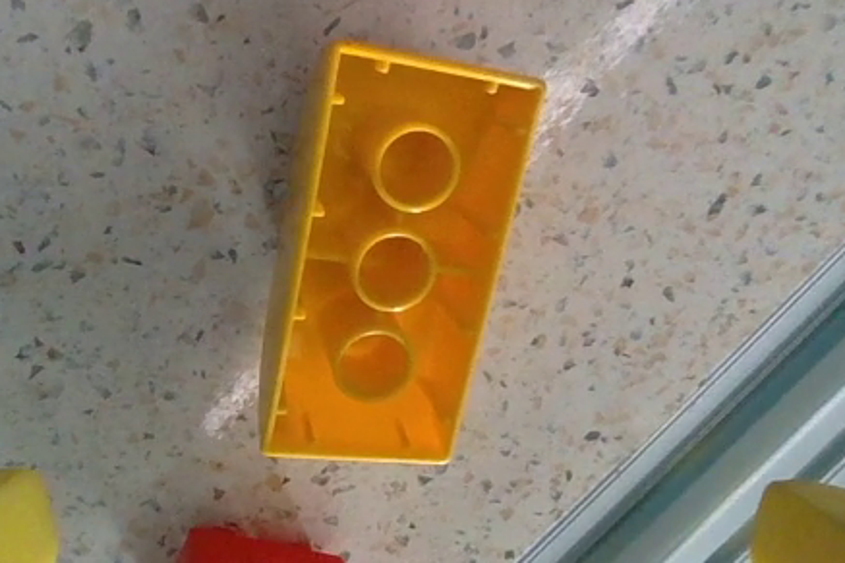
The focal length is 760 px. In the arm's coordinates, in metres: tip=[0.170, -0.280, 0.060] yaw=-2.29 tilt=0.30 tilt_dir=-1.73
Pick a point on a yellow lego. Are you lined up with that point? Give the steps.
Yellow lego: pixel (397, 283)
Where the gripper would land: (357, 404)
Offset right in the image ≈ 0.007 m
Offset up in the image ≈ 0.019 m
Image right, in the arm's axes = (cos(yaw), sin(yaw)) = (cos(-2.29), sin(-2.29)) = (-0.659, -0.752)
Image up, in the arm's axes = (-sin(yaw), cos(yaw)) = (0.752, -0.659)
Move = offset right · image right + offset up · image up = 0.007 · (-0.659, -0.752) + 0.019 · (0.752, -0.659) = (0.010, -0.018) m
Goal = tip + move = (0.170, -0.280) + (0.010, -0.018) = (0.180, -0.298) m
Distance to move = √(0.010² + (-0.018)²) = 0.021 m
Lined up (within 0.02 m)? 0.021 ≥ 0.02, so no
